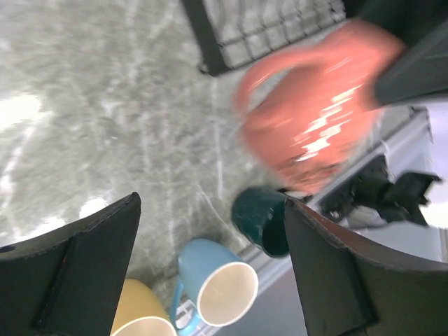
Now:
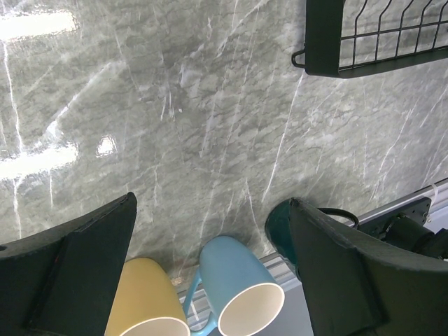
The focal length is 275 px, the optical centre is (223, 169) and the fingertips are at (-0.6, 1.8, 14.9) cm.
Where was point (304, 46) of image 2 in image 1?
[203, 57]
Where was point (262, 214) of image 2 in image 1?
[224, 210]
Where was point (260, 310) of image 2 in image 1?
[237, 293]
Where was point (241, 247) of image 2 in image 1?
[216, 245]
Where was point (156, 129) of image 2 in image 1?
[98, 159]
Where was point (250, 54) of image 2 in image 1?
[160, 75]
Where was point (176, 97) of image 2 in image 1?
[107, 128]
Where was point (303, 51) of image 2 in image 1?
[205, 60]
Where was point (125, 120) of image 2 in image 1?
[68, 158]
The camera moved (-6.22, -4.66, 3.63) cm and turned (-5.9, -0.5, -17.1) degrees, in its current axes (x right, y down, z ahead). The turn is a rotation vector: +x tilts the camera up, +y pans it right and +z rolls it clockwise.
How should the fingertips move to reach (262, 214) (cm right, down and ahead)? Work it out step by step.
Same point in image 1: (224, 210)
Lens distortion: small
Without the rotation = (224, 210) rotated by (5.9, 0.5, 17.1) degrees = (219, 181)
Disparity in x = 219 - 262 = -43 px
Pixels from centre = 219 - 223 = -4 px
Depth = (focal length * move right - pixels from centre * move ahead) / disparity = (275 * (-6.22) - (-4) * 3.63) / (-43) = (-1710.5 - (-14.52)) / (-43) = -1695.98 / (-43) = 39.4 cm
Right of the camera = (x - centre x) * depth / focal length = (262 - 223) * 39.4 / 275 = 5.6 cm
Down from the camera = (y - centre y) * depth / focal length = (214 - 169) * 39.4 / 275 = 6.4 cm
From the fingertips = (right, down, depth) - fingertips = (5.6, 6.4, 39.4) - (-0.6, 1.8, 14.9) = (6.2, 4.6, 24.5) cm
Between the fingers? no
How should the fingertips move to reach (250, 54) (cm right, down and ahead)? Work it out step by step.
Same point in image 1: (160, 75)
Lens distortion: small
Without the rotation = (160, 75) rotated by (5.9, 0.5, 17.1) degrees = (196, 28)
Disparity in x = 196 - 250 = -54 px
Pixels from centre = 196 - 223 = -27 px
Depth = (focal length * move right - pixels from centre * move ahead) / disparity = (275 * (-6.22) - (-27) * 3.63) / (-54) = (-1710.5 - (-98.01)) / (-54) = -1612.49 / (-54) = 29.9 cm
Right of the camera ~ 3.0 cm
Down from the camera ~ -12.6 cm
From the fingertips = (right, down, depth) - fingertips = (3.0, -12.6, 29.9) - (-0.6, 1.8, 14.9) = (3.6, -14.4, 15.0) cm
Between the fingers? no
